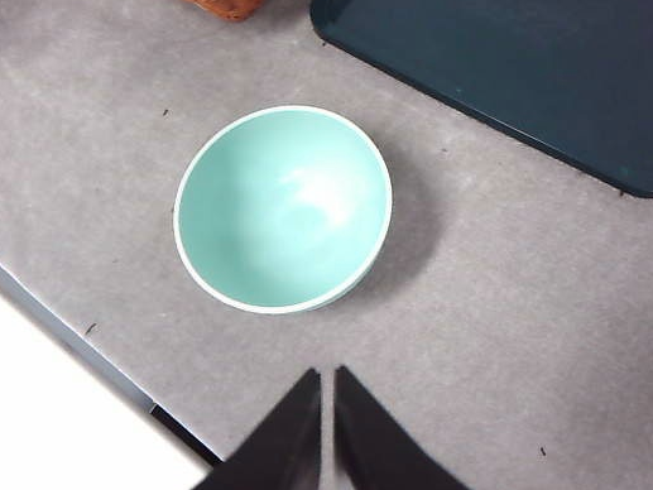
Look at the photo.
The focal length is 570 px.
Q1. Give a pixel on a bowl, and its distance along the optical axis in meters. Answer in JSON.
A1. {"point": [283, 207], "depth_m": 0.36}

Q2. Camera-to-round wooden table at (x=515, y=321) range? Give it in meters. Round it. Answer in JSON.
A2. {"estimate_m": null}

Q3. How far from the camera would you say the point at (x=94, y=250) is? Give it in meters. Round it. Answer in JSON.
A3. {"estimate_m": 0.38}

